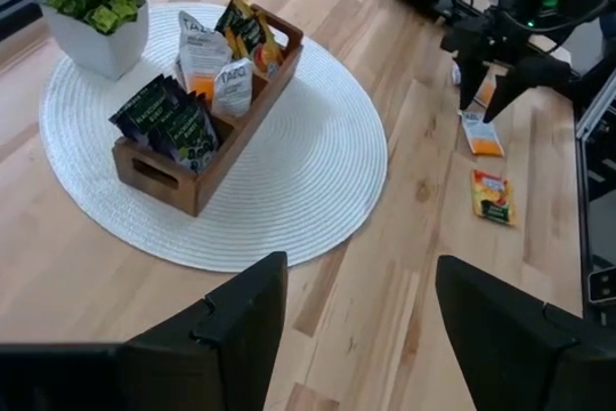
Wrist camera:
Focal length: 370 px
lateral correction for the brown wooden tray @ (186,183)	5.4 inches left.
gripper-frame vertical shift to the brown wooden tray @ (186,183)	1.2 inches down.
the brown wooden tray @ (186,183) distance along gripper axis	8.0 inches.
